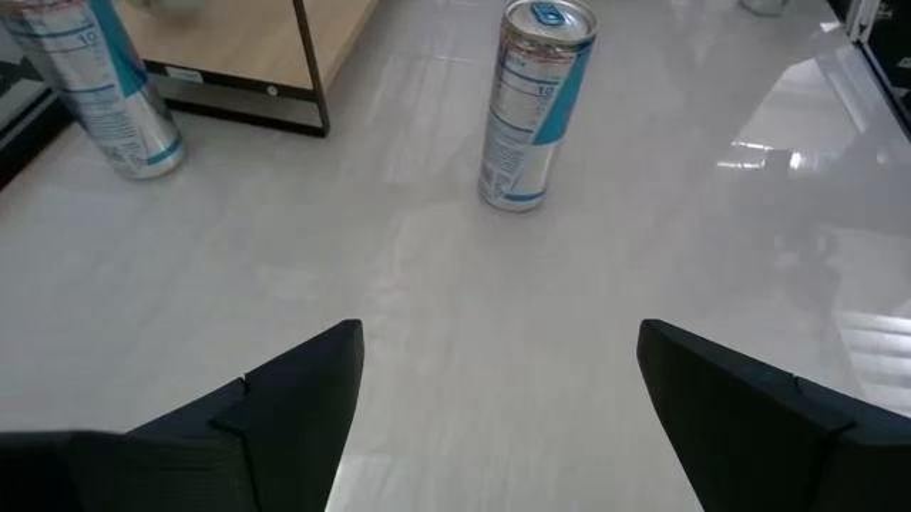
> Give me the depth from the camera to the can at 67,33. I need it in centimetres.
25.0 cm.
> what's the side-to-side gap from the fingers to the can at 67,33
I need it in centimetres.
Left: 22.6 cm.
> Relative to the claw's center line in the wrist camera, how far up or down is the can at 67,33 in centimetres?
Up: 8.7 cm.
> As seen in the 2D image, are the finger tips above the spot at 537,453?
Yes.
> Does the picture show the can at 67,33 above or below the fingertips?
Above.
